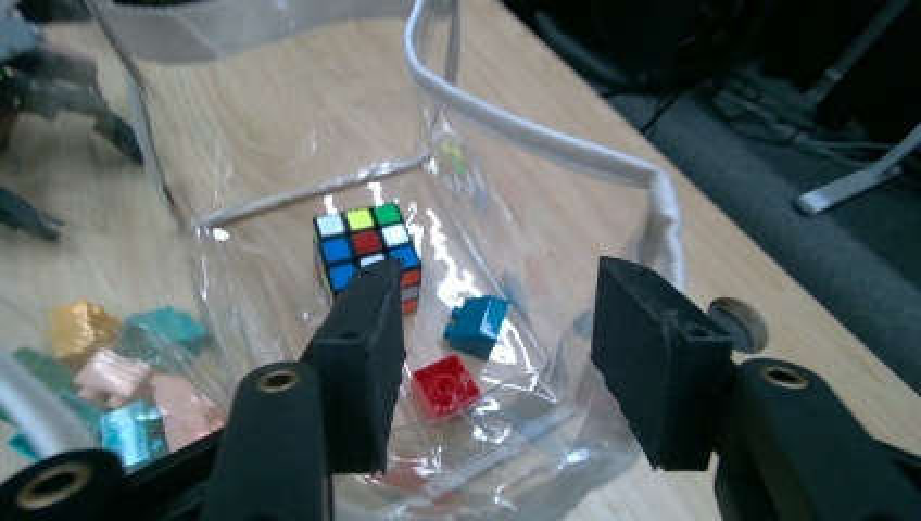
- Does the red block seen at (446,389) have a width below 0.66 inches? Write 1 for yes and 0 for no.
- 0
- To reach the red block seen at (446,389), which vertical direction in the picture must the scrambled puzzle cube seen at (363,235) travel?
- Down
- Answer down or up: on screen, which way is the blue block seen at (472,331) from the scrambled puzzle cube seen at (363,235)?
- Down
